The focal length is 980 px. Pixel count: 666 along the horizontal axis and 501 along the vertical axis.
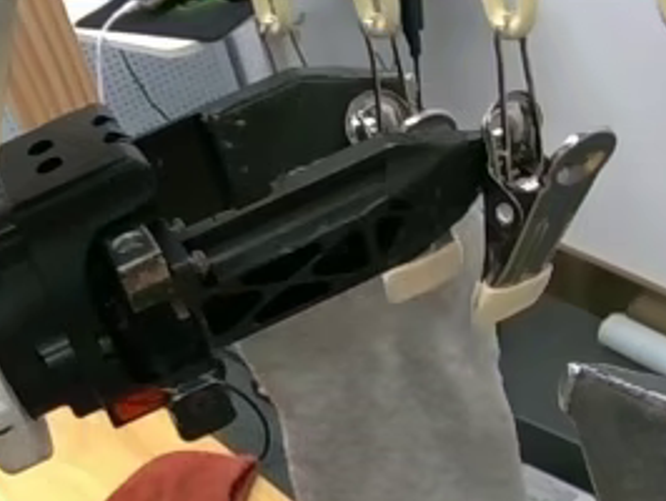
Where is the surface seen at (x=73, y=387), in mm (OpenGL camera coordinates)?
(-53, -28, -196)

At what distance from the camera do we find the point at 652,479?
0.313ft

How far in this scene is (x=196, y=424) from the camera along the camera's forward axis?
0.222 meters

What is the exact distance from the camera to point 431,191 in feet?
0.683

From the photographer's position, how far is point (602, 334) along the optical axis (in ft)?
4.563

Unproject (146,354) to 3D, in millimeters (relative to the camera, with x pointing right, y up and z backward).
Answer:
(-38, -21, -197)

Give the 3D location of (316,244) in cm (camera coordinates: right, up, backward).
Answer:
(-0.4, 0.1, -20.1)

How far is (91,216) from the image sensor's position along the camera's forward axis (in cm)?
18.4

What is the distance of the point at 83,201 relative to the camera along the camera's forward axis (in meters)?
0.183

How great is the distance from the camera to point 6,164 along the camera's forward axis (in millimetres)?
196

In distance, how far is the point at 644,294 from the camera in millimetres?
1351

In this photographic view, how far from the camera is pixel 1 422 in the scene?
0.192m

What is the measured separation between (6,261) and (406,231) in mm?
83
